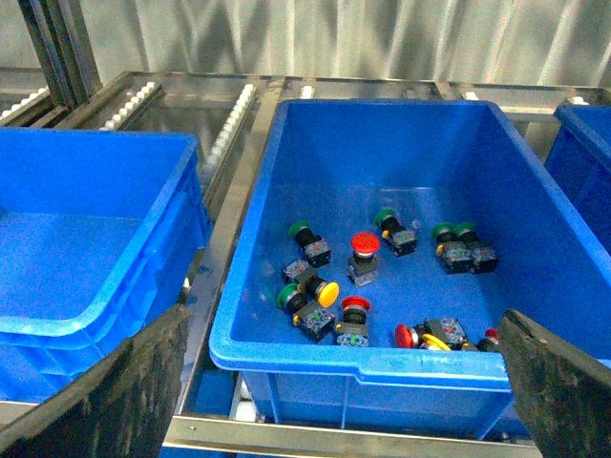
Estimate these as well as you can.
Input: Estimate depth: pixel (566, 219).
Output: About 39.2 cm.
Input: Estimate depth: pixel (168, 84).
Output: About 107.0 cm.
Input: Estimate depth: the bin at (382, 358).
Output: About 28.1 cm.
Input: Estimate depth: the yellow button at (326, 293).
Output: About 50.4 cm.
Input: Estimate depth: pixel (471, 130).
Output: About 64.5 cm.
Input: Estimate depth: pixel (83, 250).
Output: About 59.2 cm.
